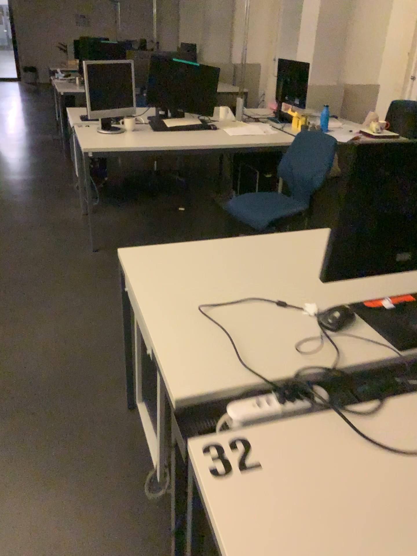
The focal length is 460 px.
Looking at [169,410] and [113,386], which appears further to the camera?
[113,386]

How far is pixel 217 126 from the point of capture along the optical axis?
12.4 feet

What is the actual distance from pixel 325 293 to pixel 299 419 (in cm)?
55

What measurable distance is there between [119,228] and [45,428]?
6.93 feet

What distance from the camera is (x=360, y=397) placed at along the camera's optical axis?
1071mm

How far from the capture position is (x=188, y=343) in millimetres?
1162

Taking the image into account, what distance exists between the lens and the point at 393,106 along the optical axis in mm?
3941

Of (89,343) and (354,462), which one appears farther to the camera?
(89,343)

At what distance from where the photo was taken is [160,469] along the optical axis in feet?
4.95

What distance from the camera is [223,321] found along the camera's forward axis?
1.26 meters

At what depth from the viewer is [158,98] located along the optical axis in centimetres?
360

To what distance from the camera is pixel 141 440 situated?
1736 millimetres

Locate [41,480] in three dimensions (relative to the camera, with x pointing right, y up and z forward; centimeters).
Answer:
(-59, -73, 164)

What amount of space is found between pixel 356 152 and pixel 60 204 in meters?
3.59

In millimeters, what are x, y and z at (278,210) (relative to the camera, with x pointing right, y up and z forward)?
(458, 399, 3020)

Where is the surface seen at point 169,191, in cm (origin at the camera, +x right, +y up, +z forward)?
(-38, 79, 455)

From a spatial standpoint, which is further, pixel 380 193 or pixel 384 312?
pixel 384 312

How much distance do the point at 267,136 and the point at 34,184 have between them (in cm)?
244

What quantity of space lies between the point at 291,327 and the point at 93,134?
265cm

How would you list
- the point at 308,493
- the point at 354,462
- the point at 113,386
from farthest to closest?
the point at 113,386 > the point at 354,462 > the point at 308,493

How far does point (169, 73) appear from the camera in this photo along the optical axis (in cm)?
356

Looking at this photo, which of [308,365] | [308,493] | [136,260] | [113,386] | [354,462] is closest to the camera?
[308,493]

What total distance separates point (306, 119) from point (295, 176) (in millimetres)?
1184
